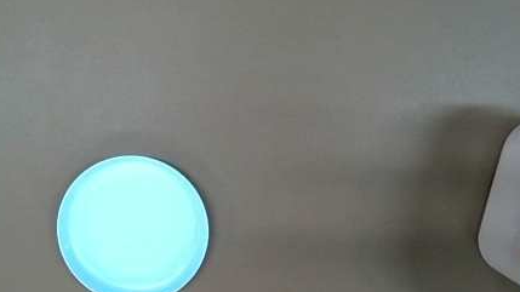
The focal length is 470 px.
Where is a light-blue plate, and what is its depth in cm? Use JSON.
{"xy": [131, 215], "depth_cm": 58.8}
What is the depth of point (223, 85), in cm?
56.9
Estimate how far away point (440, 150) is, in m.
0.581
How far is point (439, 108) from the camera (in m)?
0.573
